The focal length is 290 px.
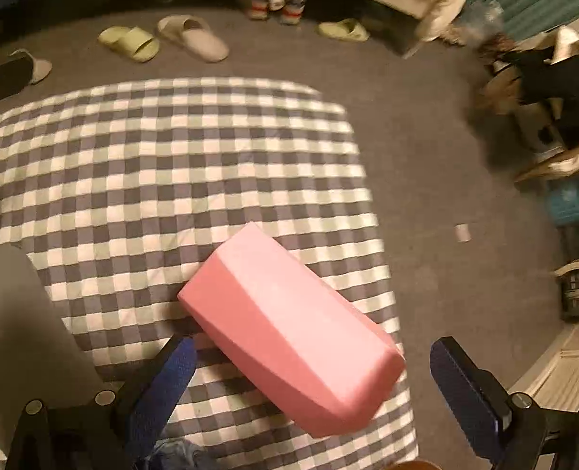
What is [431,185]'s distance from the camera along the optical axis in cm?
100.2

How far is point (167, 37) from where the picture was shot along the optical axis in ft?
2.48

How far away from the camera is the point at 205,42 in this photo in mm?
767

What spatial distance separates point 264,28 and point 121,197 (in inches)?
42.55

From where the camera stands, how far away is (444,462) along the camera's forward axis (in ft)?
2.37

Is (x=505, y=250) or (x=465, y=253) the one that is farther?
(x=505, y=250)

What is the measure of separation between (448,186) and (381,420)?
1.09 m

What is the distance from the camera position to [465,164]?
44.52 inches

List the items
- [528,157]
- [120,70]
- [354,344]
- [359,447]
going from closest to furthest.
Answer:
[354,344]
[359,447]
[120,70]
[528,157]

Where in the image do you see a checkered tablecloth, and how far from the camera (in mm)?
[148,163], 157 mm

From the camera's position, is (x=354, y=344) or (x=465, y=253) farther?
(x=465, y=253)

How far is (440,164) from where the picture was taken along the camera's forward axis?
1056 mm

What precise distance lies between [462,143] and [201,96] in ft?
4.47

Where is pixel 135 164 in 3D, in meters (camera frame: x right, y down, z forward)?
(-0.091, -0.042, 0.153)

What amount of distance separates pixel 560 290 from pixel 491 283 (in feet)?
3.25

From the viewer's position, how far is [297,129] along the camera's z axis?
0.651 feet

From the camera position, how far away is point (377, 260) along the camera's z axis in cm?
19.5

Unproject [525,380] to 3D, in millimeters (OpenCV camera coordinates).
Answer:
(1093, 673, 914)
